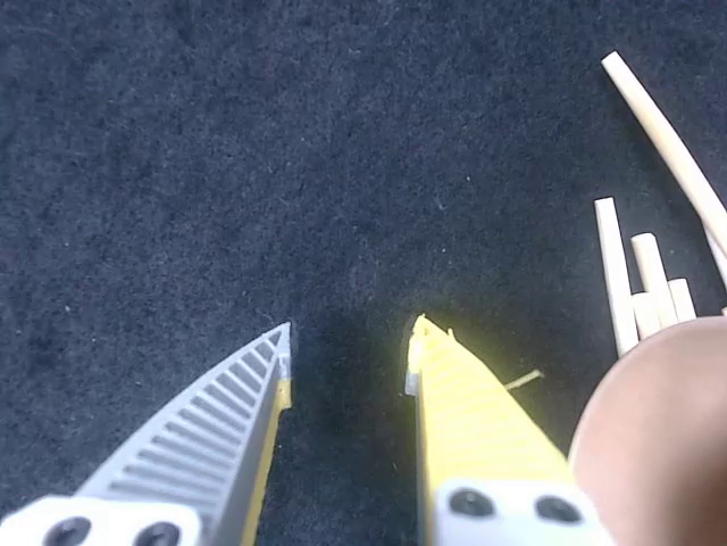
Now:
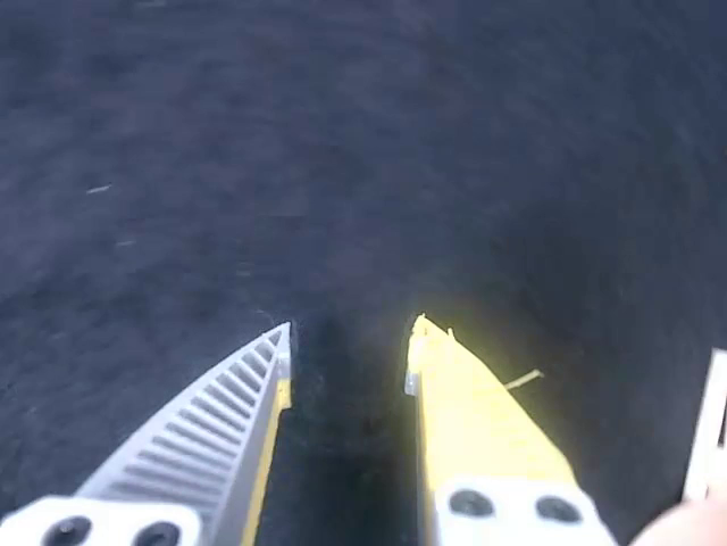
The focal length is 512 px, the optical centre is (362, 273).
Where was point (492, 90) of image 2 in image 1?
[261, 35]
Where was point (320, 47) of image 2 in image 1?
[72, 61]
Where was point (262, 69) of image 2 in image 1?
[25, 105]
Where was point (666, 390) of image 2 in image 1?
[564, 274]
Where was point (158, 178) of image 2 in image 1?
out of view
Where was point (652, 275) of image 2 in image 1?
[504, 161]
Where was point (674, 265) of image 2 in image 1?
[524, 142]
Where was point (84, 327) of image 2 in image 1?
out of view
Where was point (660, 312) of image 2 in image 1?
[527, 196]
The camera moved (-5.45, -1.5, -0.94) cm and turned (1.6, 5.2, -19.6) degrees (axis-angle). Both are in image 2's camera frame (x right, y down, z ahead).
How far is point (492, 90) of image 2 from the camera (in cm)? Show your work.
In image 1: (261, 35)
Lens distortion: small
Corrected for the turn = (261, 35) rotated by (-1.6, -5.2, 19.6) degrees = (299, 21)
Shift in x = 299 - 492 = -193 px
Pixels from centre = 299 - 362 = -63 px
Depth = (focal length * move right - pixels from centre * move ahead) / shift = (512 * (-5.45) - (-63) * (-0.94)) / (-193) = (-2790.4 - 59.22) / (-193) = -2849.62 / (-193) = 14.8 cm
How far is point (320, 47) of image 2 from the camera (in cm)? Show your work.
In image 1: (72, 61)
Lens distortion: small
Corrected for the turn = (72, 61) rotated by (-1.6, -5.2, 19.6) degrees = (104, -28)
Shift in x = 104 - 320 = -216 px
Pixels from centre = 104 - 362 = -258 px
Depth = (focal length * move right - pixels from centre * move ahead) / shift = (512 * (-5.45) - (-258) * (-0.94)) / (-216) = (-2790.4 - 242.52) / (-216) = -3032.92 / (-216) = 14.0 cm
